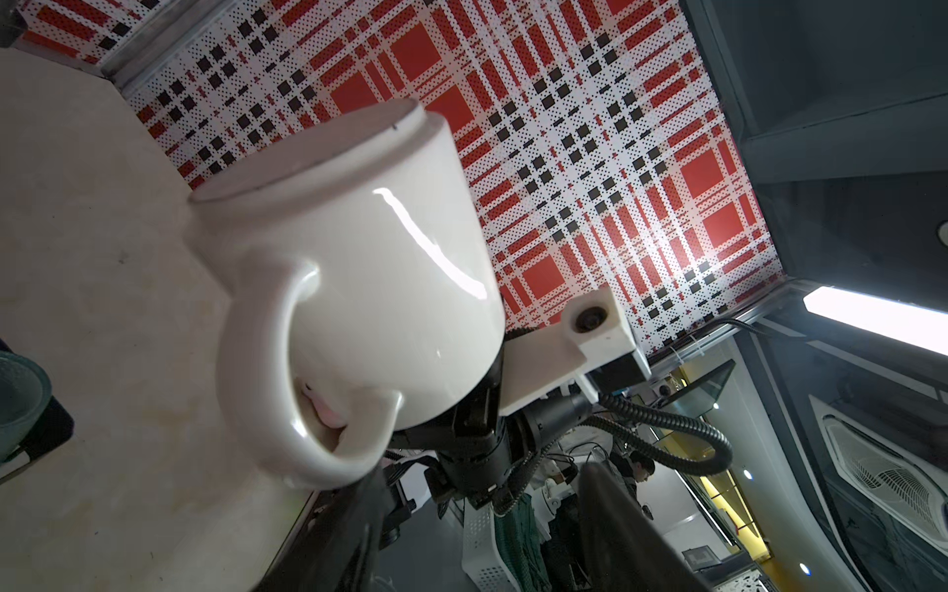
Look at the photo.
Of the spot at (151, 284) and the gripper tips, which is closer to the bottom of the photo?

The gripper tips are nearer the bottom of the photo than the spot at (151, 284).

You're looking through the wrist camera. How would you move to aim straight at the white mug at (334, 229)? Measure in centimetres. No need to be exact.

That's 3 centimeters to the left and 7 centimeters up.

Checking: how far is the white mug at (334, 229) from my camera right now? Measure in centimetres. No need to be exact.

Approximately 7 centimeters.

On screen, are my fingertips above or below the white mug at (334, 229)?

In the image, the fingertips are below the white mug at (334, 229).

